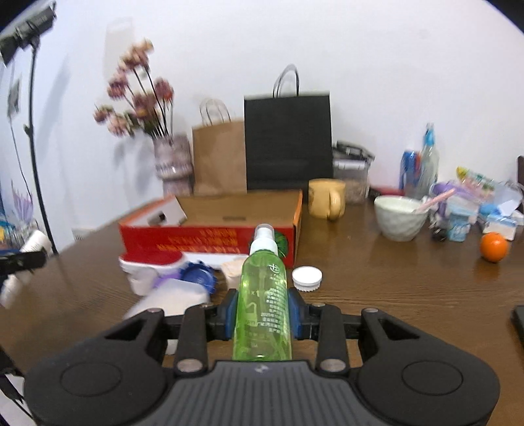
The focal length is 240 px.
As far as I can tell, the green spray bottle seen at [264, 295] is 13cm from the camera.
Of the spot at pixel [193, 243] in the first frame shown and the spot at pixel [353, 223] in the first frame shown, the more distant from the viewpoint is the spot at pixel [353, 223] in the first frame shown.
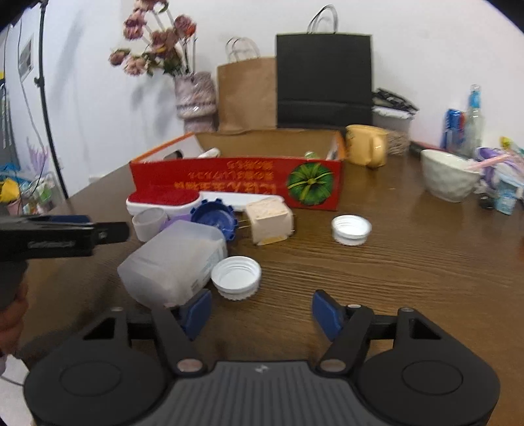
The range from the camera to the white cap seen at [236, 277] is 20cm.
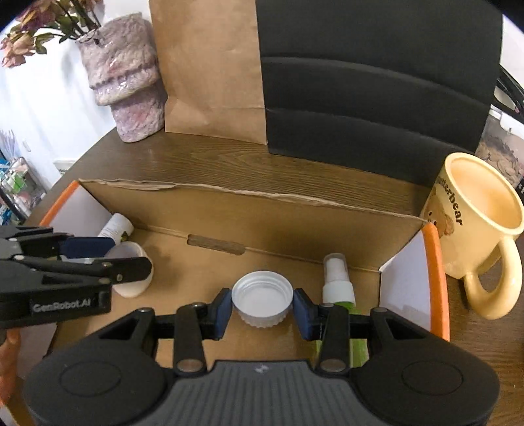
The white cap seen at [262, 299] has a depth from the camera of 14cm.
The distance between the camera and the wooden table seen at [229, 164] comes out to 30cm.
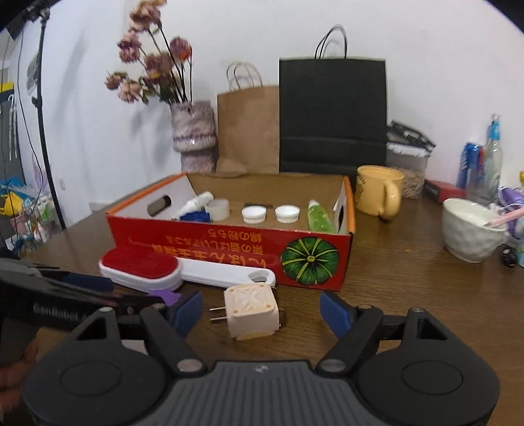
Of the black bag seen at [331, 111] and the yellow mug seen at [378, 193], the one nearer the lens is the yellow mug.
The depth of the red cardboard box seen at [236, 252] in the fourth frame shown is 26cm.
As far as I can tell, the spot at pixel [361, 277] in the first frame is 34cm from the camera.
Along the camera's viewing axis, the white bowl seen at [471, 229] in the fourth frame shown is 24cm out.
